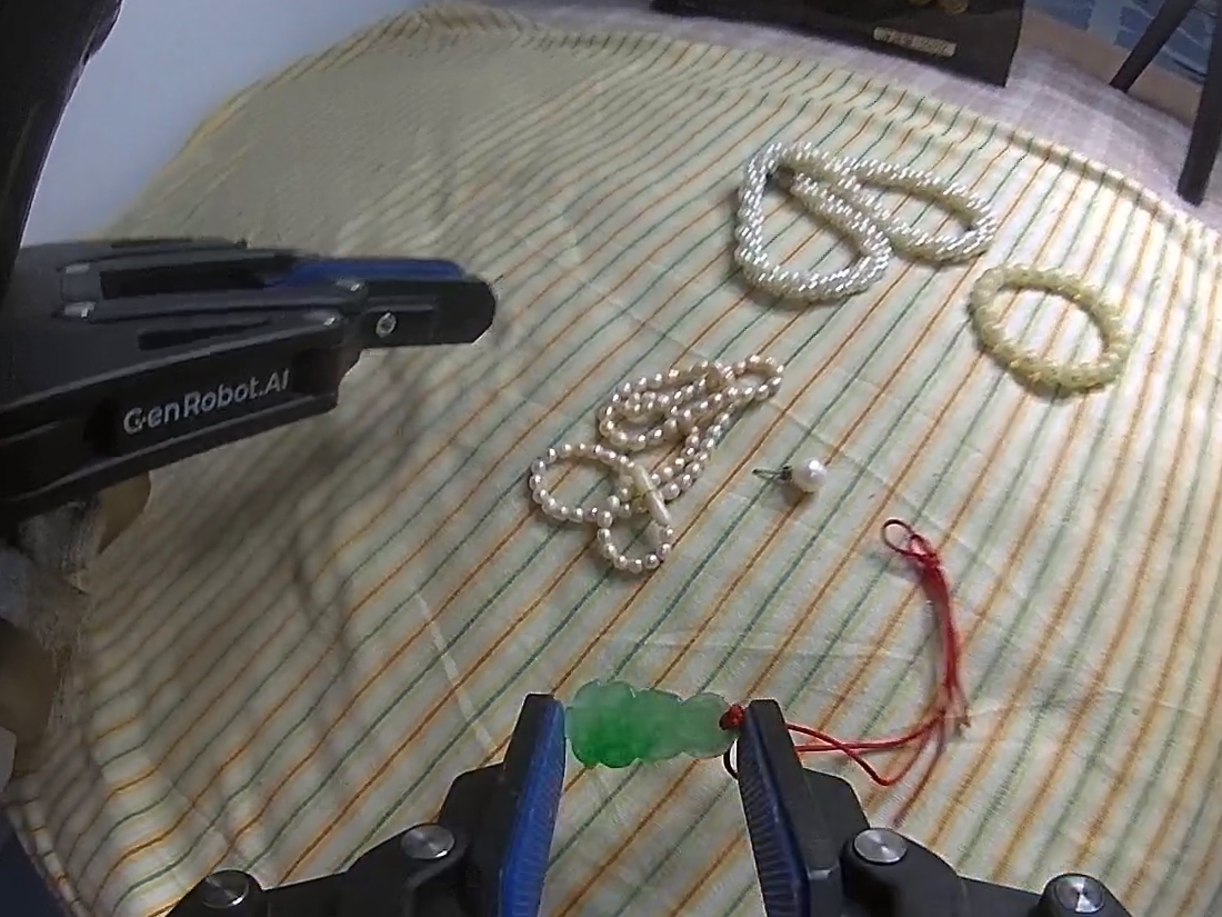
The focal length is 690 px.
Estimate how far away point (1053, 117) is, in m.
0.267
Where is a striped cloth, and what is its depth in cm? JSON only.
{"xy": [324, 624], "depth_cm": 17.5}
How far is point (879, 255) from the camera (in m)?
0.213
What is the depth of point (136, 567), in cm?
19.2
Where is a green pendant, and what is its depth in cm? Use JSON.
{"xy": [621, 724], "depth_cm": 12.3}
